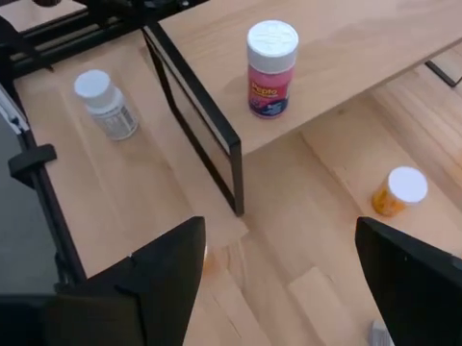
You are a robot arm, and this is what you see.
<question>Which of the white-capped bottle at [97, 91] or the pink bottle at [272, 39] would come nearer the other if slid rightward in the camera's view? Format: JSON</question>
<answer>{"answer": "the white-capped bottle"}</answer>
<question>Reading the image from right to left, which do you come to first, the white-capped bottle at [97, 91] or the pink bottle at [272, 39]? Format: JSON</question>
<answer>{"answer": "the pink bottle"}</answer>
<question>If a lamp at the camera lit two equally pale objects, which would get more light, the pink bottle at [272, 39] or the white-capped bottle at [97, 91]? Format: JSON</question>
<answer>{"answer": "the pink bottle"}</answer>
